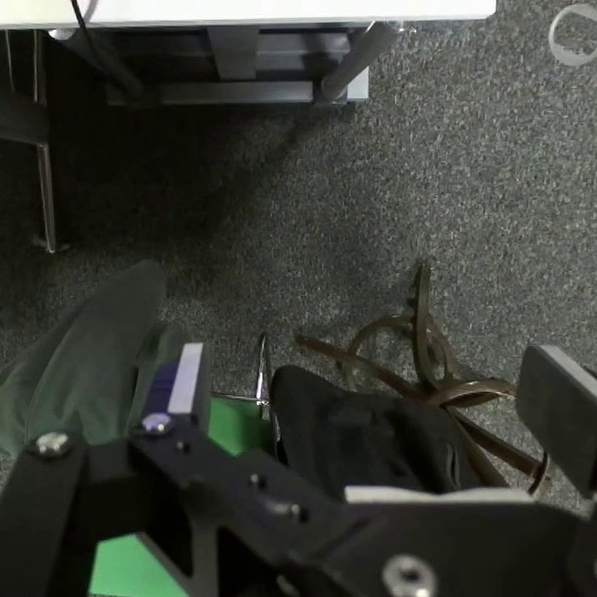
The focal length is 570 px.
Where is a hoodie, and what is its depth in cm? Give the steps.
Position in the image: (89, 372)
Endpoints: (0, 452), (159, 321)
Size in the image = sqrt((159 - 0)^2 + (452 - 321)^2) = 206 px
Actual size: about 28.2 cm
Depth = focal length * actual size / size in the image = 570 * 28.2 / 206 = 78.0 cm
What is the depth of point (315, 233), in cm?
144.7
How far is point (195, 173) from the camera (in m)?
1.41
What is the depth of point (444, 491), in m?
0.65
